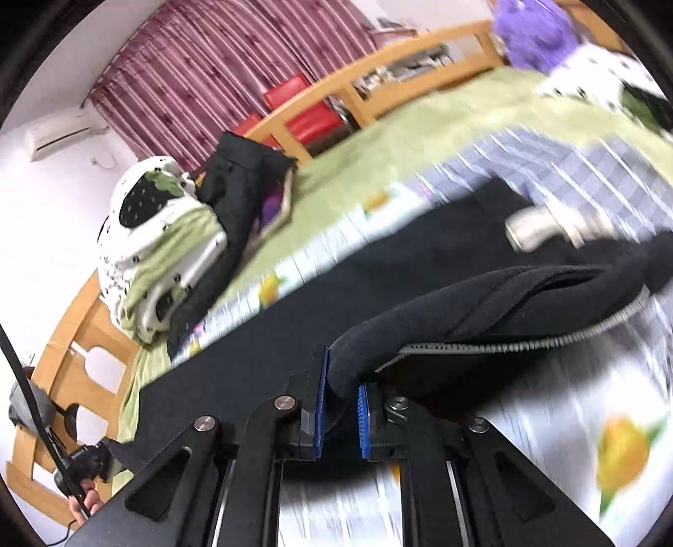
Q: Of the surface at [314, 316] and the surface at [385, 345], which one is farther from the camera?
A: The surface at [314, 316].
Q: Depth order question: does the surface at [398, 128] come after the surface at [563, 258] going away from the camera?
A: Yep.
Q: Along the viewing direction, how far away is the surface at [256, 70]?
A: 146.6 cm.
